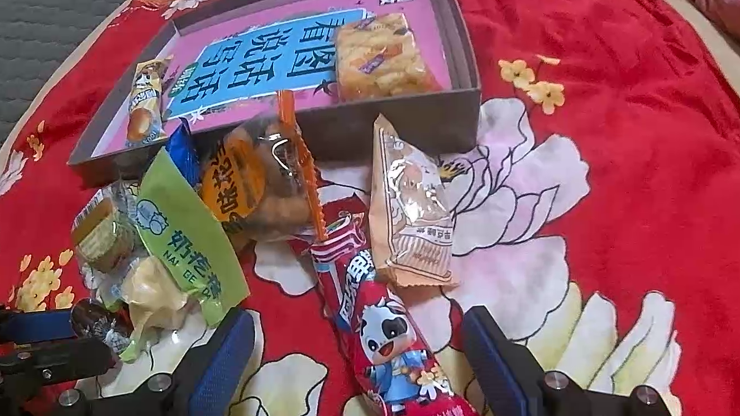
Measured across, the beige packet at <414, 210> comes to 32 millimetres.
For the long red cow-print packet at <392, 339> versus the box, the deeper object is the box.
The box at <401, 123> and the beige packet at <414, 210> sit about 49 millimetres from each other.
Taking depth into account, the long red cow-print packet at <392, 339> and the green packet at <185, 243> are 99 millimetres apart.
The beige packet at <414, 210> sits 134 millimetres from the camera.
